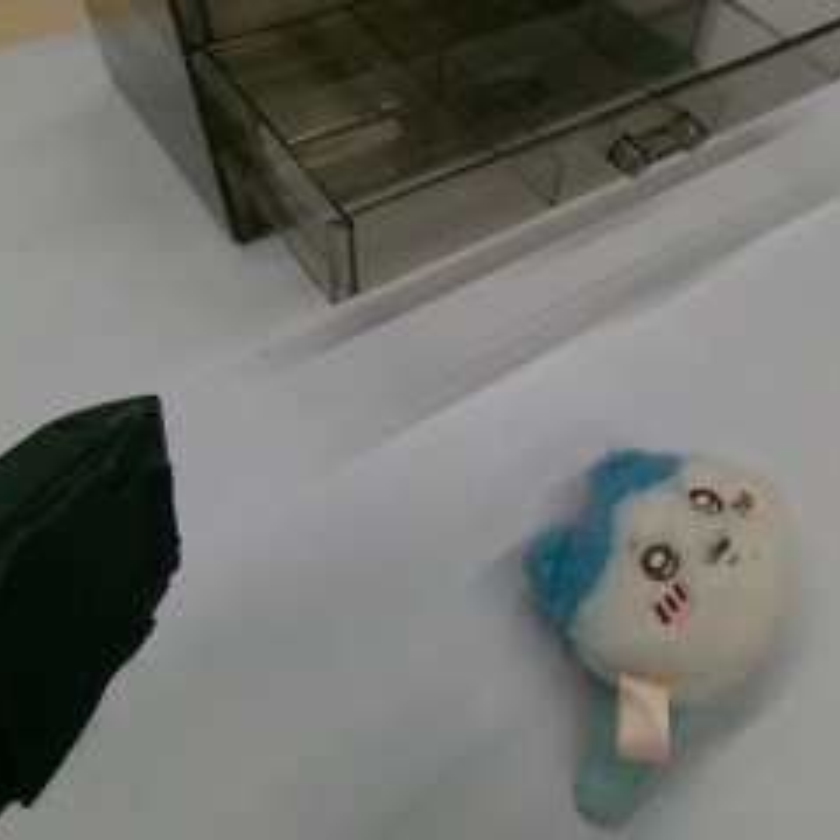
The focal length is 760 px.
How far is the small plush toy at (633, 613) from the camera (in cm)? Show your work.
Physical size ~ 5.3 cm
Opposite edges: (536, 536), (722, 685)
Size in the image = sqrt((722 - 536)**2 + (685 - 536)**2) = 238 px
Depth = focal length * physical size / size in the image = 760 * 5.3 / 238 = 16.9 cm
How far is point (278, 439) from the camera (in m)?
0.222
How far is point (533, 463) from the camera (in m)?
0.222
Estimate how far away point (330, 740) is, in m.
0.175
